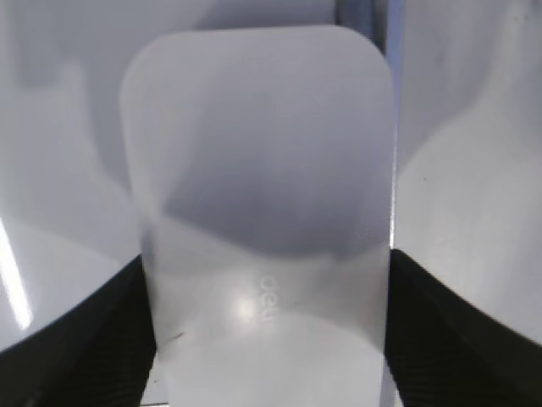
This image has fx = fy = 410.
Operator: depth of the eraser near (263, 153)
I need it in mm. Roughly is fine. Digits only.
Robot: 92
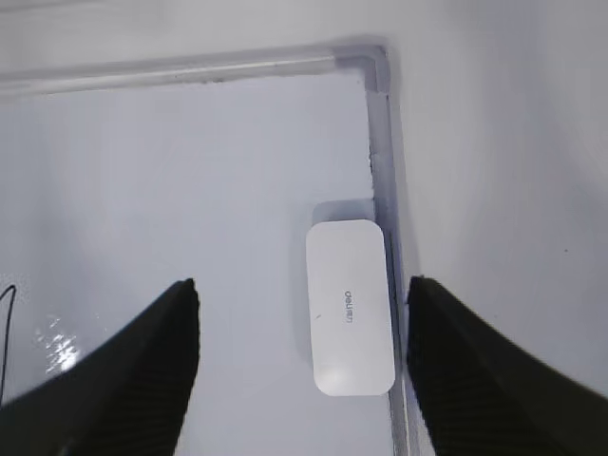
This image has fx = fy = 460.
Operator: depth of the eraser near (351, 306)
I need it in mm. Roughly is fine. Digits only.
Robot: 344
